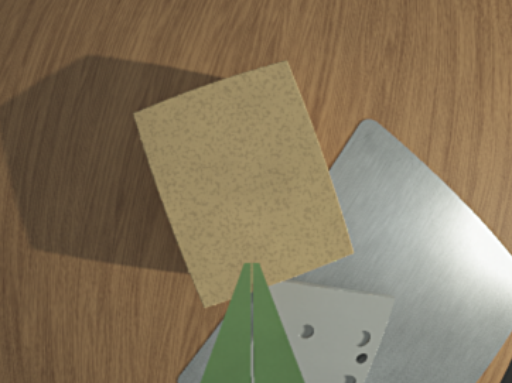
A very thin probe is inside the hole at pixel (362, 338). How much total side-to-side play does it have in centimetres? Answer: 2.1 centimetres
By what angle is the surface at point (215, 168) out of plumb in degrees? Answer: 90°
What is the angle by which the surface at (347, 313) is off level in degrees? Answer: 0°
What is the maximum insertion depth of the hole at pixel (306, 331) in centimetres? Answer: 0.5 centimetres
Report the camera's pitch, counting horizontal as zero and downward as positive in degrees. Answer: 86°
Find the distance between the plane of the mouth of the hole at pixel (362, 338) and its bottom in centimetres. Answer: 0.4 centimetres
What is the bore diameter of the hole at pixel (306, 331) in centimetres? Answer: 1.7 centimetres
